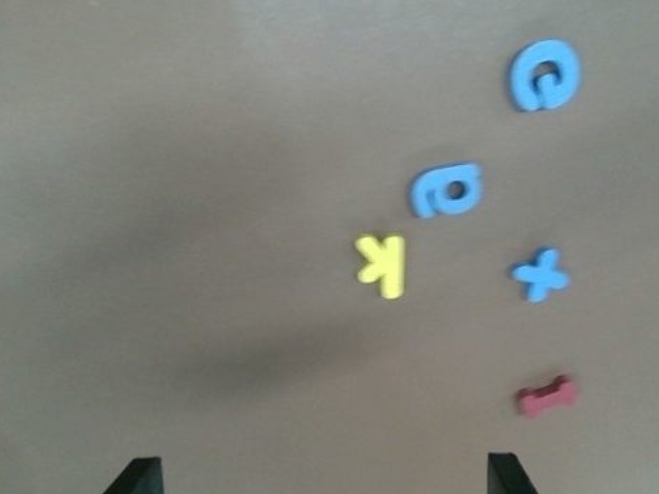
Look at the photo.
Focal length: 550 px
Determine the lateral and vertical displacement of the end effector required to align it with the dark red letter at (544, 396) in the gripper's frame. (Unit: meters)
It's 0.119 meters right and 0.035 meters down in the gripper's frame.
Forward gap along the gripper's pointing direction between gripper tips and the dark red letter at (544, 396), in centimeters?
About 15.2 centimeters along the axis.
